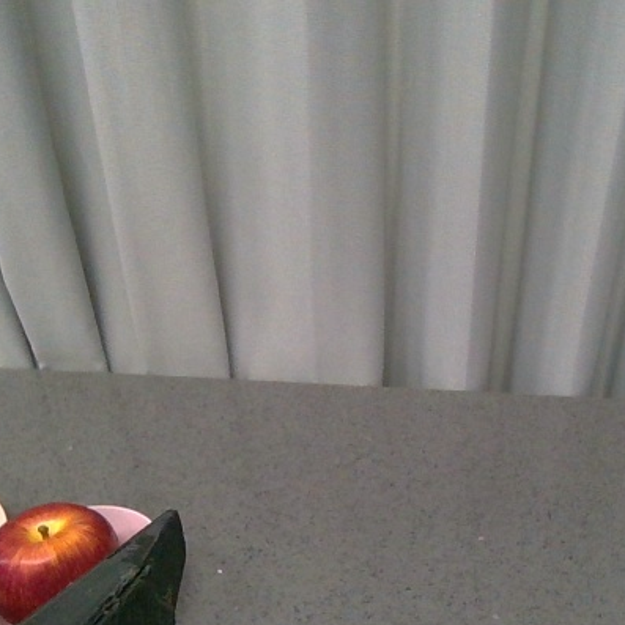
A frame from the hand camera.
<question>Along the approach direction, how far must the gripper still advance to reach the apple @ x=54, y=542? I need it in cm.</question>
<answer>Close to 21.0 centimetres.</answer>
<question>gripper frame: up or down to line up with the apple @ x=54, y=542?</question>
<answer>You'd move down.</answer>
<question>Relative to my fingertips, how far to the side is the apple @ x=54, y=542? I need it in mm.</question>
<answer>About 210 millimetres to the left, I think.</answer>
